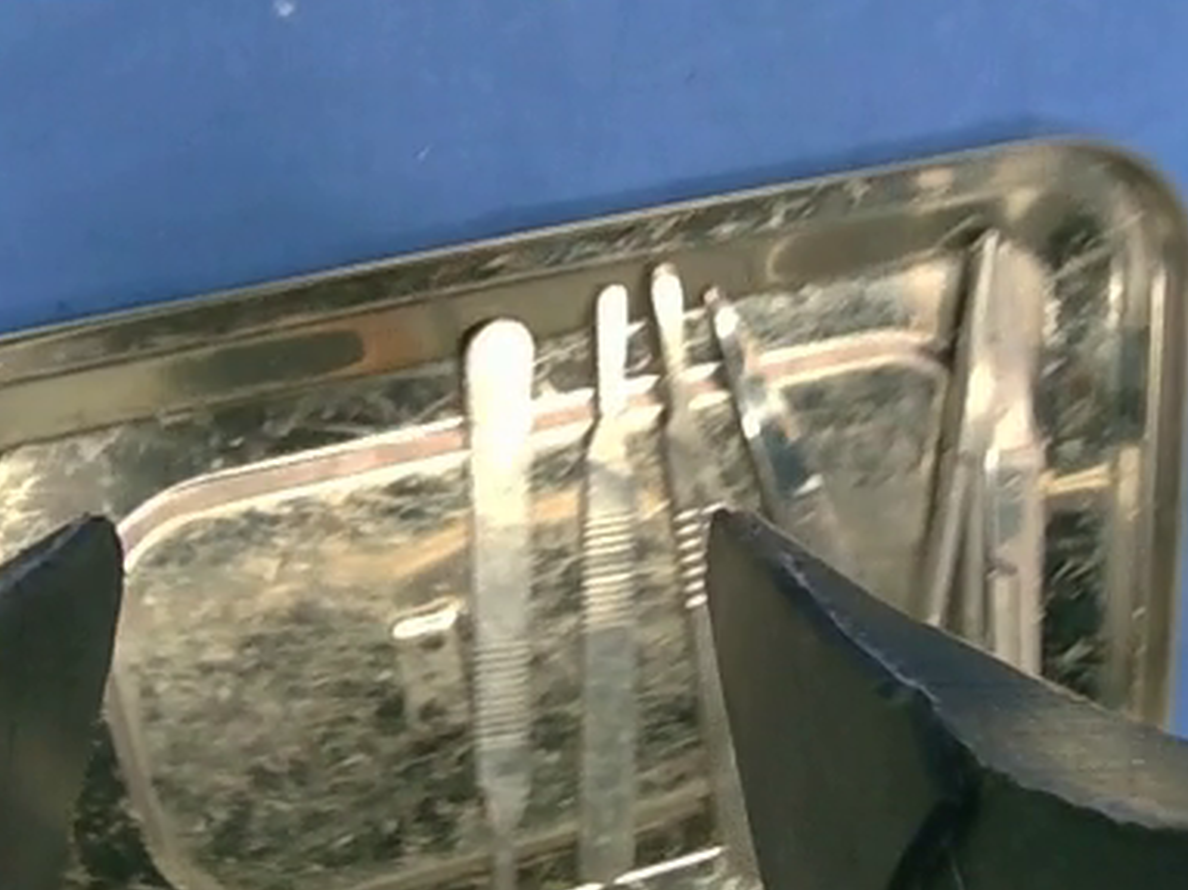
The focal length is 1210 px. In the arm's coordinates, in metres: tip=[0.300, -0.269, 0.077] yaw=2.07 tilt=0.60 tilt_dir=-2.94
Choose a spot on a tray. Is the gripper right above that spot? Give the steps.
Tray: at (280, 876)
Where the gripper would land: (357, 385)
Error right in the image ≈ -0.016 m
Error up in the image ≈ -0.097 m
Image right, in the arm's axes = (cos(yaw), sin(yaw)) = (cos(2.07), sin(2.07)) = (-0.479, 0.878)
Image up, in the arm's axes = (-sin(yaw), cos(yaw)) = (-0.878, -0.479)
Move = error right * image right + error up * image up = -0.016 * (-0.479, 0.878) + (-0.097) * (-0.878, -0.479) = (0.093, 0.032) m
Goal = tip + move = (0.300, -0.269) + (0.093, 0.032) = (0.393, -0.237) m
Distance to move = sqrt(0.093^2 + 0.032^2) = 0.098 m
Lined up (within 0.02 m)? 0.098 >= 0.02, so no
